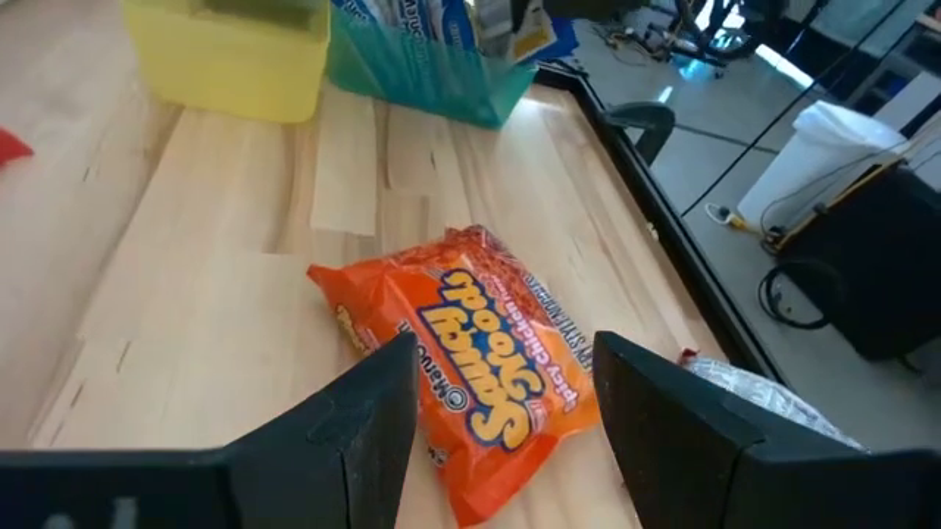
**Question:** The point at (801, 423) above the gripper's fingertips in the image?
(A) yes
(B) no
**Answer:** (B) no

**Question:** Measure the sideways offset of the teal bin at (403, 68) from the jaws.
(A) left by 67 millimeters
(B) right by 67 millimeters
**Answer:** (A) left by 67 millimeters

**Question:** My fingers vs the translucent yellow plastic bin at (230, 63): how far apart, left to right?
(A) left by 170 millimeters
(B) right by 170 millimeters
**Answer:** (A) left by 170 millimeters

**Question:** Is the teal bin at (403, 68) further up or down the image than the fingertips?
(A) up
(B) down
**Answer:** (A) up

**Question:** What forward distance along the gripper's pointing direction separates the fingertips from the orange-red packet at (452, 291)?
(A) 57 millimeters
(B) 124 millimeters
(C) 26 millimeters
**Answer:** (B) 124 millimeters

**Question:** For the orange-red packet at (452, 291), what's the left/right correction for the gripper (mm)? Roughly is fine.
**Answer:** Left by 19 millimeters

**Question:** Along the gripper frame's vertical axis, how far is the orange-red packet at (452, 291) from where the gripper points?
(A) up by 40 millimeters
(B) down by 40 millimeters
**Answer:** (B) down by 40 millimeters

